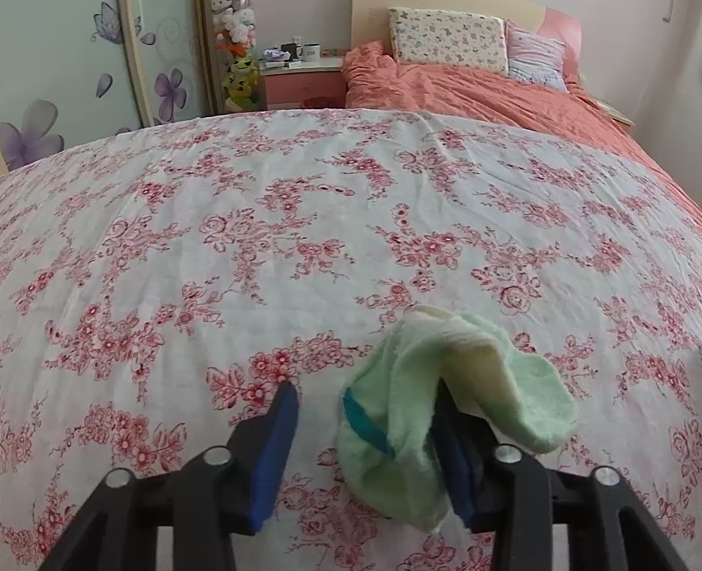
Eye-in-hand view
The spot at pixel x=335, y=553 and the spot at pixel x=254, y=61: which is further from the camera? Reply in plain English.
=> The spot at pixel x=254, y=61 is farther.
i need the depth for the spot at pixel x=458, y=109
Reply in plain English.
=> Around 107.1 cm.
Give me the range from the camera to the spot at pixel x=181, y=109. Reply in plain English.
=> About 150.1 cm from the camera.
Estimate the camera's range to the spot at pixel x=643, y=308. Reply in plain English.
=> Somewhere near 15.9 cm.
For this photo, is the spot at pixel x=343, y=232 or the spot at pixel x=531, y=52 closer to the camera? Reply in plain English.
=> The spot at pixel x=343, y=232 is closest.
